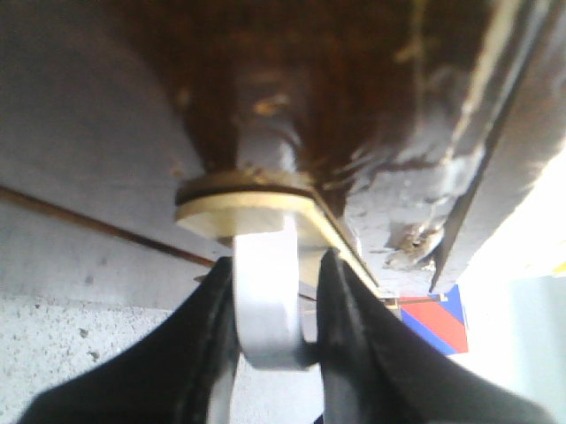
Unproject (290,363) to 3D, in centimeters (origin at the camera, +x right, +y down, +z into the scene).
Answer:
(0.2, 4.1, 10.5)

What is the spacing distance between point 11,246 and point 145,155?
6.5 centimetres

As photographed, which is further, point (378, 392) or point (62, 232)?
point (62, 232)

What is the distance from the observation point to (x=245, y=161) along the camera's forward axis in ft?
0.245

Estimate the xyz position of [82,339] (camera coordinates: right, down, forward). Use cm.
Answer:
(-11.7, 8.6, 25.5)

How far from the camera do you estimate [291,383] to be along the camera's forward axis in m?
0.639

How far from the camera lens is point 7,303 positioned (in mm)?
211

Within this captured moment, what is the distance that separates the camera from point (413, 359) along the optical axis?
7.2cm

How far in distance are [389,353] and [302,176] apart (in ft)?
0.113

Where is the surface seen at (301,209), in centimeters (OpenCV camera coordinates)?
(0.4, 0.4, 8.9)

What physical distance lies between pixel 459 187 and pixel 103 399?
0.077m

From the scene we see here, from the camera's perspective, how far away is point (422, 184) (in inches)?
3.53

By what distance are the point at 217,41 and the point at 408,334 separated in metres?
0.062

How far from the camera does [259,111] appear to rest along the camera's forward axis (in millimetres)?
61

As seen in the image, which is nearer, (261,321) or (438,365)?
(438,365)

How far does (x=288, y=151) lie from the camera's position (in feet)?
0.238

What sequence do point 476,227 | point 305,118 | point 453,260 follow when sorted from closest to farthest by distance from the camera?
point 305,118 → point 476,227 → point 453,260

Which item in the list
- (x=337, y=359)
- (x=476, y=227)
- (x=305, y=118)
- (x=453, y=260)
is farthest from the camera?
(x=453, y=260)

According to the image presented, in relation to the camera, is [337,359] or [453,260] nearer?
[337,359]

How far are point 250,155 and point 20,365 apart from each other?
208 millimetres

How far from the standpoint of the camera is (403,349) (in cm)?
7.5

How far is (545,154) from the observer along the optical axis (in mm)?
80

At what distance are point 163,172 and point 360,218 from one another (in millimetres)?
53
